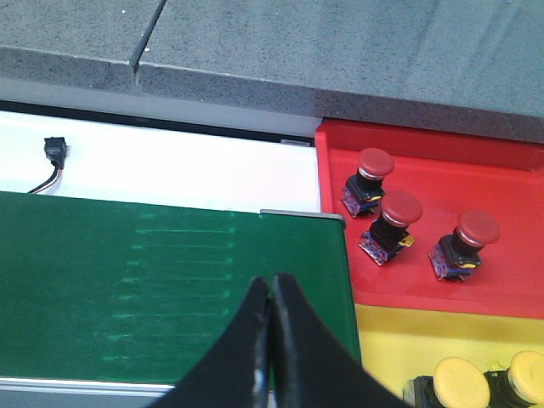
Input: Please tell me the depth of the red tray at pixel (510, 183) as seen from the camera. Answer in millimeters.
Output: 540 mm
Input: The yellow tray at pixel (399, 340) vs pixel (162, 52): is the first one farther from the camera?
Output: no
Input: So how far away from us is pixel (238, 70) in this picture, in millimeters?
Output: 470 mm
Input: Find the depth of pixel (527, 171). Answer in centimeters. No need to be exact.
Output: 56 cm
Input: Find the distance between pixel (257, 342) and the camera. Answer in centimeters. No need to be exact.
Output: 8 cm
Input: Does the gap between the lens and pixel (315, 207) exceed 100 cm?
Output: no
